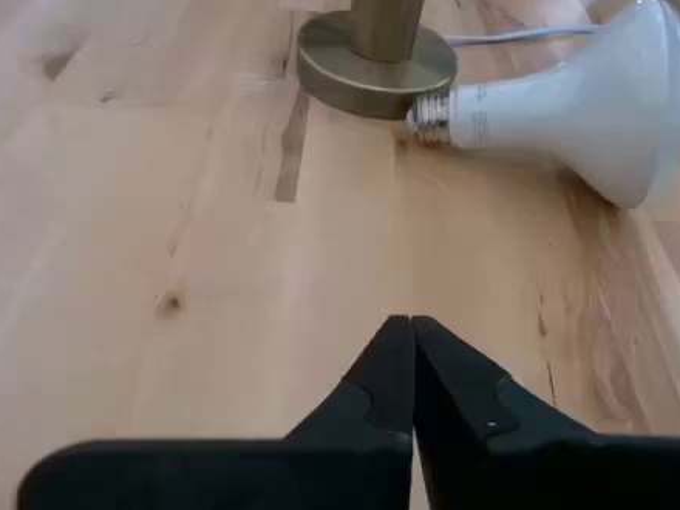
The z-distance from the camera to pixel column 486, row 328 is 7.7 inches.
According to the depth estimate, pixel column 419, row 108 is 10.1 inches from the camera.
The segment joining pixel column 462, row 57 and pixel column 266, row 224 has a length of 8.0 inches.
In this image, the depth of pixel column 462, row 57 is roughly 13.2 inches.
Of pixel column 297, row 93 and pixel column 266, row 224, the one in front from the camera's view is pixel column 266, row 224.
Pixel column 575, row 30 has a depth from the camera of 15.1 inches.
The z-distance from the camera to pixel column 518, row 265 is 8.6 inches.
